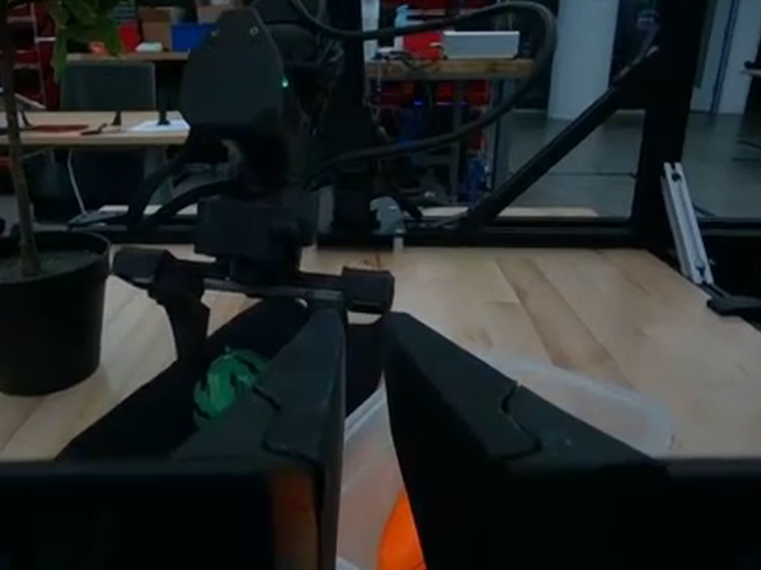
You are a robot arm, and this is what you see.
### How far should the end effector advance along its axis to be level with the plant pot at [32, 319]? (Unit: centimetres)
29.3 centimetres along the approach axis.

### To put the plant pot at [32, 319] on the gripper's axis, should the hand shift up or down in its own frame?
Shift down.

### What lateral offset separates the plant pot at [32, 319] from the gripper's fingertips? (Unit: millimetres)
Estimate: 214 millimetres left.

